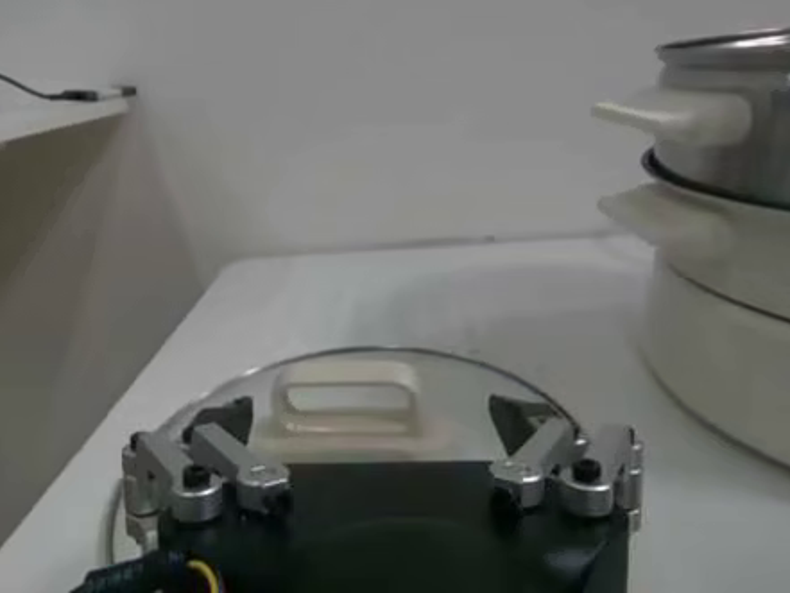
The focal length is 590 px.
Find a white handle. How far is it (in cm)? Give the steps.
Position in the image: (688, 117)
Opposite edges: (593, 110), (750, 123)
Span in the image = √((750 − 593)² + (123 − 110)²) = 158 px
Actual span ≈ 8.4 cm
Depth = focal length × actual span ÷ span in the image = 590 × 8.4 ÷ 158 = 31.4 cm
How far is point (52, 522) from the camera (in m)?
0.342
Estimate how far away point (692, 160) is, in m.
0.321
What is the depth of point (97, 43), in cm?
68.9
